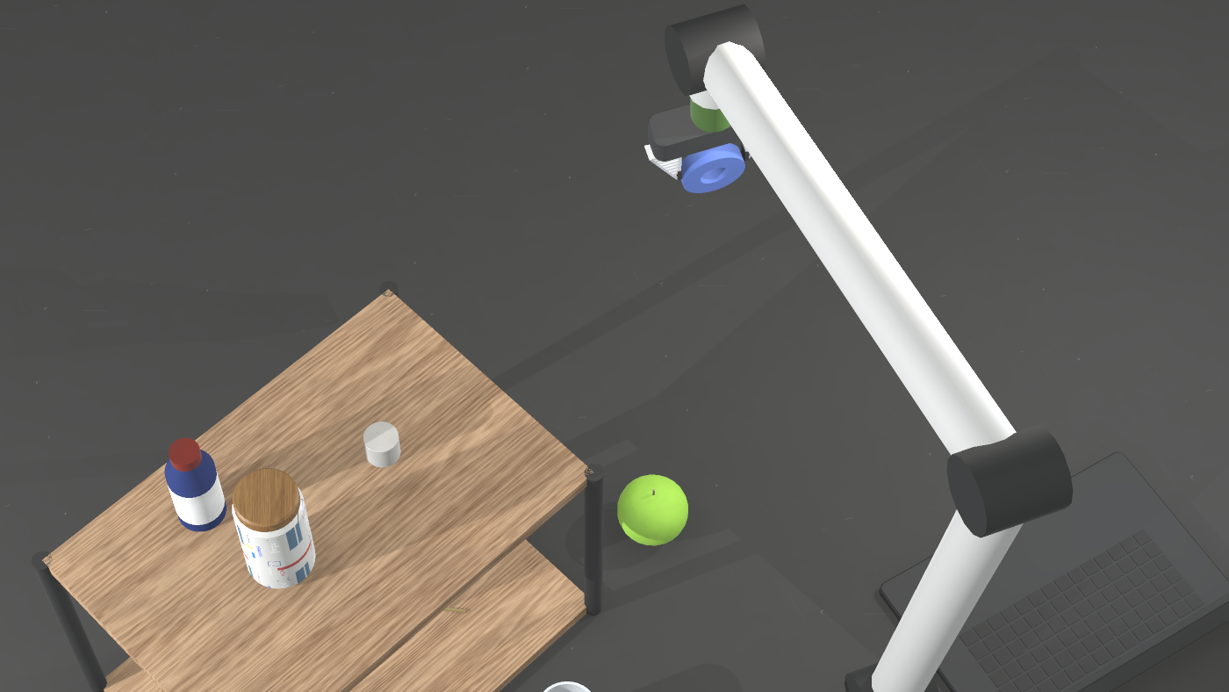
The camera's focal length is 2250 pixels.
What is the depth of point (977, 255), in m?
2.827
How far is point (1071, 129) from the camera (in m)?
2.935
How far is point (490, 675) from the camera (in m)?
2.500
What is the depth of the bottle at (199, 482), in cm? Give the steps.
Physical size ~ 4.8 cm
Edges: (170, 491), (218, 477)
Size in pixels = sqrt((218 - 170)**2 + (491 - 477)**2) = 50 px
Distance from the camera = focal length * physical size / size in pixels = 2250 * 4.8 / 50 = 216.0 cm
